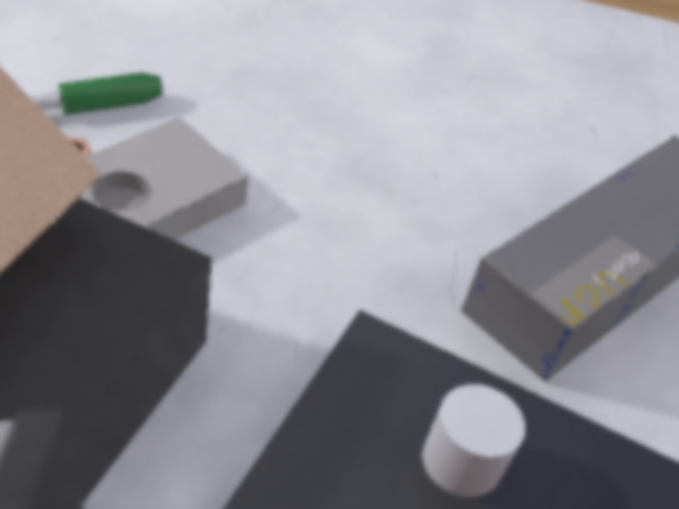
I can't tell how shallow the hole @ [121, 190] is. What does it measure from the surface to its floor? Roughly 8 millimetres.
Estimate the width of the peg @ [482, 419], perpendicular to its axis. Roughly 23 millimetres.
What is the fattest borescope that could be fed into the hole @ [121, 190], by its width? Roughly 21 millimetres.
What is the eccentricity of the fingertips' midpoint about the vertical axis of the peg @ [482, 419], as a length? Roughly 102 millimetres.
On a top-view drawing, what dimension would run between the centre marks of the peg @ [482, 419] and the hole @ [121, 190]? Roughly 146 millimetres.
